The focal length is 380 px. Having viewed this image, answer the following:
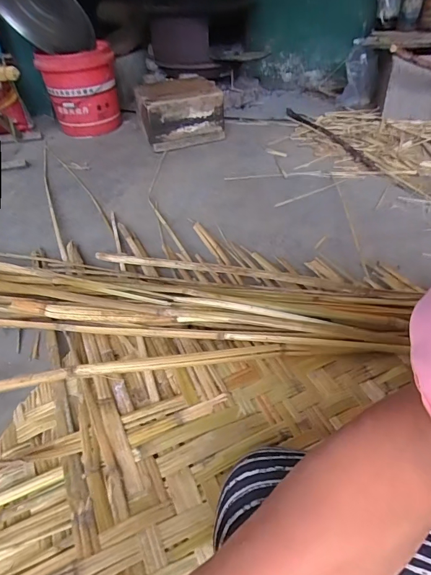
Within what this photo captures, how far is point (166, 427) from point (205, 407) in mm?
57

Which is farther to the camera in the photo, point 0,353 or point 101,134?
point 101,134

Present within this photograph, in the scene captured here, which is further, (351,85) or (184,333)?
(351,85)

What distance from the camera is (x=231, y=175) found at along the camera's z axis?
1.128 metres

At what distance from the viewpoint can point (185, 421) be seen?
0.496 m

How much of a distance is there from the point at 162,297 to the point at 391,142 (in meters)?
0.999

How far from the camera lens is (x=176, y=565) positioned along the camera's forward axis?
378 millimetres

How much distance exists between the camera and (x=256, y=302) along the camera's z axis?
23.64 inches

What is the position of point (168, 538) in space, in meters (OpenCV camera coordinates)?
(-0.049, 0.261, 0.395)

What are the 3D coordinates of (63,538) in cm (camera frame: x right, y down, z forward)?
(-16.0, 26.4, 40.0)

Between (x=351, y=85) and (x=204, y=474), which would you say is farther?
(x=351, y=85)

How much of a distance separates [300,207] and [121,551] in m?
0.805

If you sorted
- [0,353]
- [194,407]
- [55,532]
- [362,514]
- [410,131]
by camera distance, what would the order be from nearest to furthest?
[362,514] < [55,532] < [194,407] < [0,353] < [410,131]

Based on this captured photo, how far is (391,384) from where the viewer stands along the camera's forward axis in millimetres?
522

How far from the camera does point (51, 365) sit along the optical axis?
0.592m

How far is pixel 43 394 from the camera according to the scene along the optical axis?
1.796 ft

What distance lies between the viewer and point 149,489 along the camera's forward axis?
433 millimetres

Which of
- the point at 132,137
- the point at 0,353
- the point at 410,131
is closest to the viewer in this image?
the point at 0,353

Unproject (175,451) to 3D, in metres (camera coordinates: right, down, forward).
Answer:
(-0.049, 0.201, 0.465)

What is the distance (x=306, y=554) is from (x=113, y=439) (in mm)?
300

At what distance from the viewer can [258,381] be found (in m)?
0.540

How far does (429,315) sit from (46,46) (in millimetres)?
1564

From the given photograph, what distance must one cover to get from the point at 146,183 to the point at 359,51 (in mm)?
900
